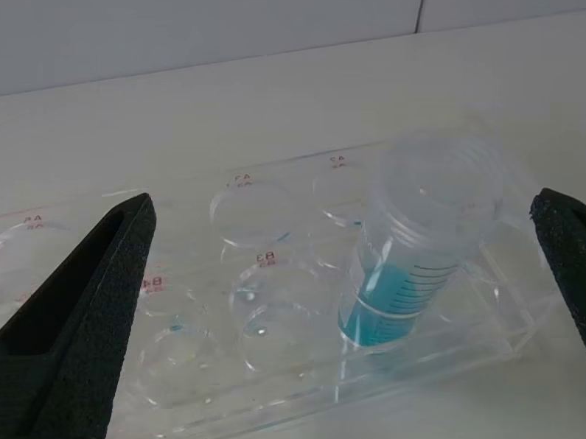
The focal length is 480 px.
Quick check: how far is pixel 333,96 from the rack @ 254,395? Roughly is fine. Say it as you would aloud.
Twenty-one centimetres.

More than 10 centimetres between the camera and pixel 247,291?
Yes.

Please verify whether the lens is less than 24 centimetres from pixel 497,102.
No.

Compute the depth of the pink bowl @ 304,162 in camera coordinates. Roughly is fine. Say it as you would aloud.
No pink bowl in this image.

